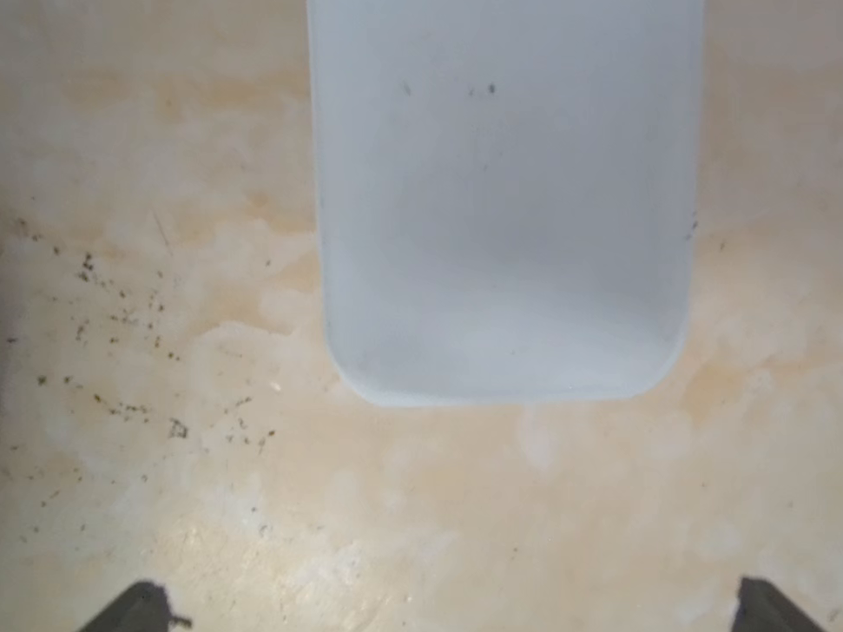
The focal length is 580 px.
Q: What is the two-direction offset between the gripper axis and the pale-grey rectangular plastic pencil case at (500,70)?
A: Right: 9 millimeters / up: 65 millimeters.
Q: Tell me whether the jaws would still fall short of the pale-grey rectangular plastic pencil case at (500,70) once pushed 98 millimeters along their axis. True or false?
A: False.
